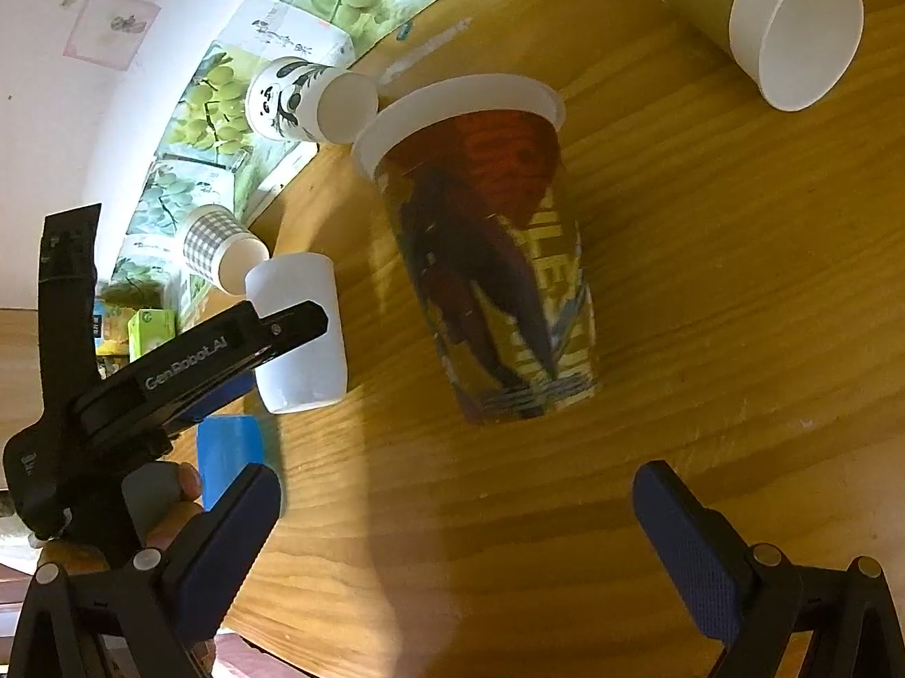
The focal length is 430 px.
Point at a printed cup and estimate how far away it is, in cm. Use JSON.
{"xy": [464, 160], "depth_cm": 12.4}
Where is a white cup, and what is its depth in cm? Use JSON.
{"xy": [307, 377], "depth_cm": 23.1}
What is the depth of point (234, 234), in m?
0.304
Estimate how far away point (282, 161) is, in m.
0.323
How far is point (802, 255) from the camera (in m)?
0.121
